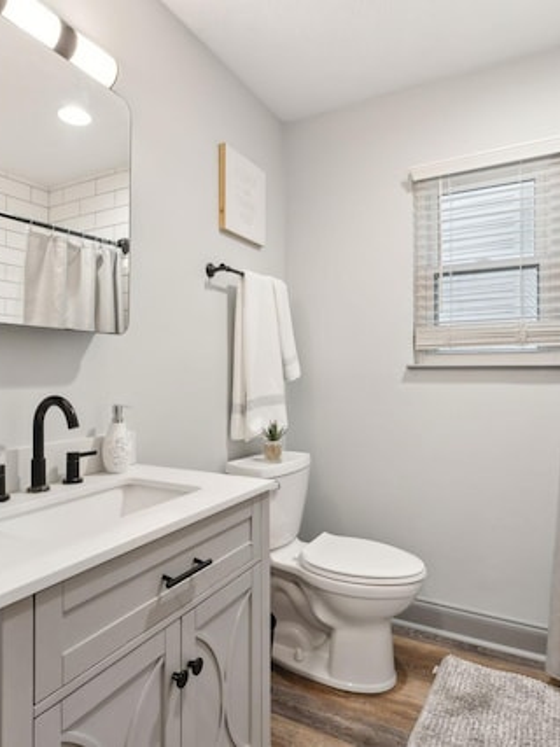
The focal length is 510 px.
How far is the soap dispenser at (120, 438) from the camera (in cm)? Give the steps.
Edges: (117, 404), (117, 473)
Physical span ≈ 19.6 cm
Span in the image = 473 − 404 = 69 px
Distance = focal length × physical span ÷ span in the image = 510 × 19.6 ÷ 69 = 144.9 cm
